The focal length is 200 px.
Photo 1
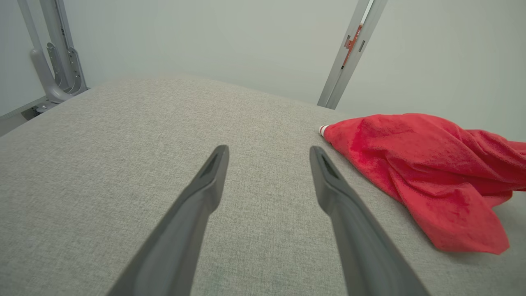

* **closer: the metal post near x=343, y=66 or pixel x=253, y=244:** pixel x=253, y=244
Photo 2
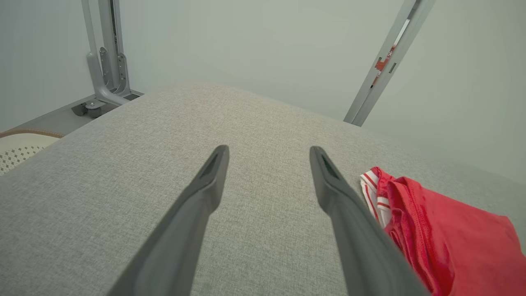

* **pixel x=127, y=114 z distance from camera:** 32 cm
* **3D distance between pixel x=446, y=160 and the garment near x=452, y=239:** 35 cm
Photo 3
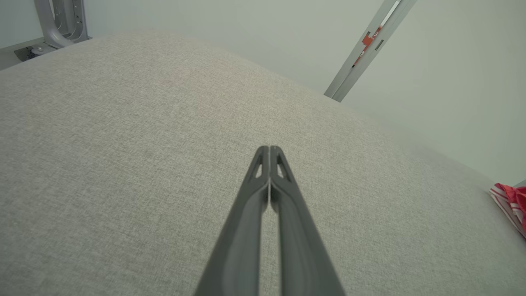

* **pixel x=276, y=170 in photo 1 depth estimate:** 25 cm
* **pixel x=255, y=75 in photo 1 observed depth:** 74 cm
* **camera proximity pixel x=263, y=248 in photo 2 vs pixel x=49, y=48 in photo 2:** pixel x=263, y=248 in photo 2
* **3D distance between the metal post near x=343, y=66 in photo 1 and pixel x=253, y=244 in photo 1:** 69 cm
